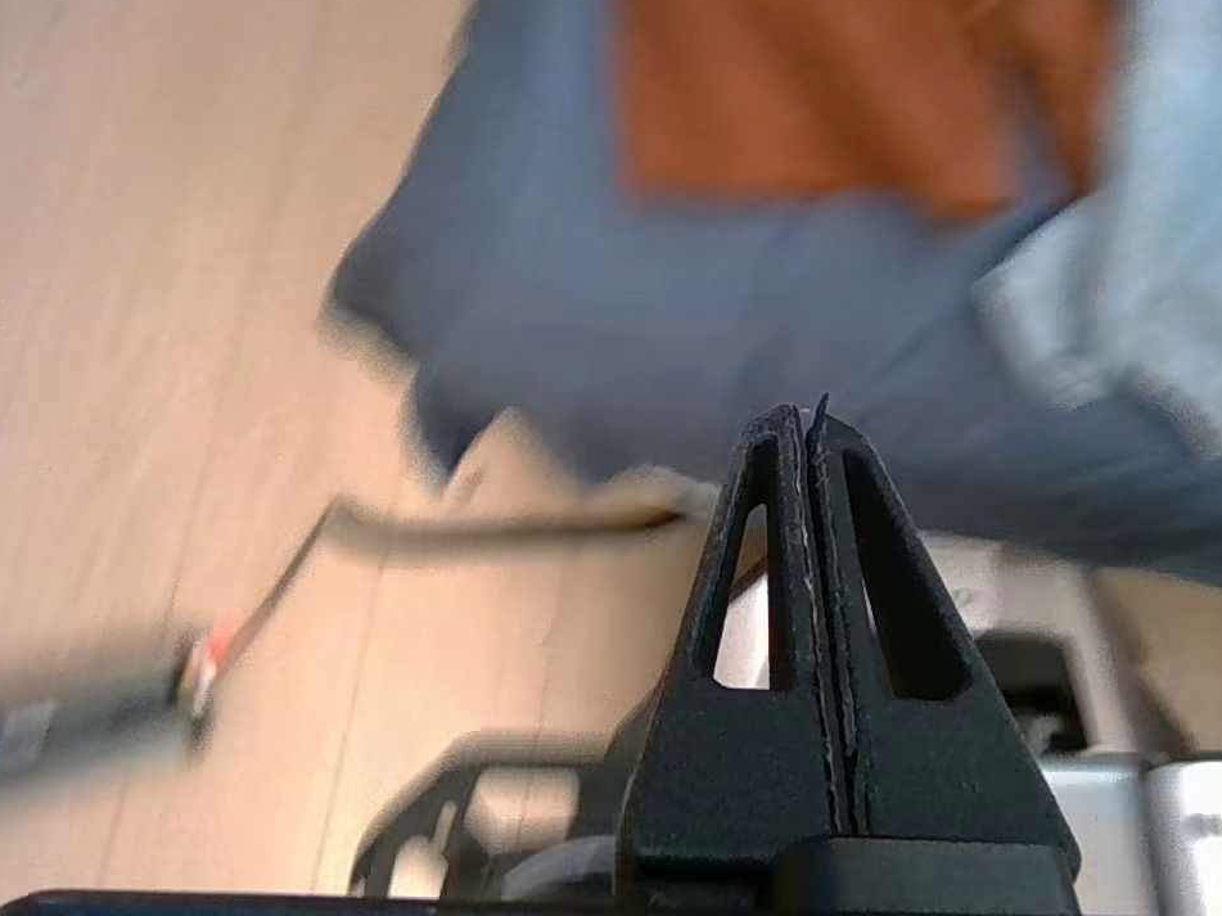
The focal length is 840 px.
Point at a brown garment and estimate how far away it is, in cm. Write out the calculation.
Location: (805, 91)
Opposite edges: (622, 104), (1101, 104)
Size in pixels = 1101 − 622 = 479 px
Physical size ≈ 26.7 cm
Depth = focal length × physical size ÷ size in pixels = 840 × 26.7 ÷ 479 = 46.8 cm
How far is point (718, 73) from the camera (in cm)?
42.7
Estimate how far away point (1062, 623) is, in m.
0.84
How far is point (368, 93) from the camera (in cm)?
107.7
